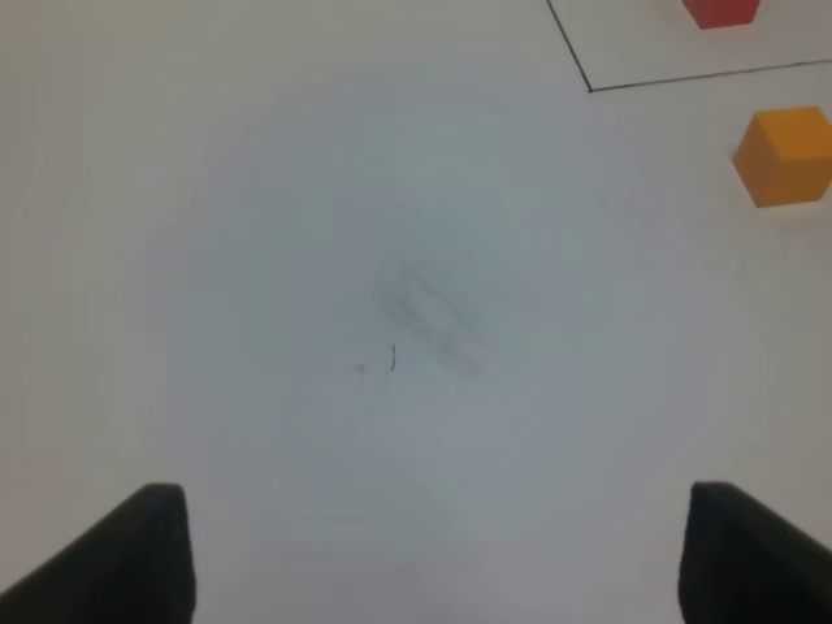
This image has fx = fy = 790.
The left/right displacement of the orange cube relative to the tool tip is 200 mm to the right.
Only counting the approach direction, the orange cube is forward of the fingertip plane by 339 mm.
